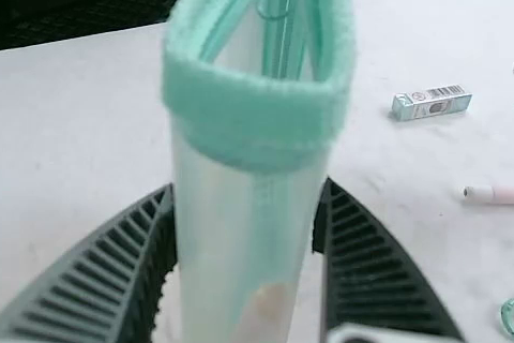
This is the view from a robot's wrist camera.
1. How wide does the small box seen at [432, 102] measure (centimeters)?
2.1 centimeters
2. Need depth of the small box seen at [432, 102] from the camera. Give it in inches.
14.6 inches
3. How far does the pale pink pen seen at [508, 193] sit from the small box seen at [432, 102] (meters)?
0.088 meters
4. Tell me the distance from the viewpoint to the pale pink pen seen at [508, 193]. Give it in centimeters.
30.7 centimeters
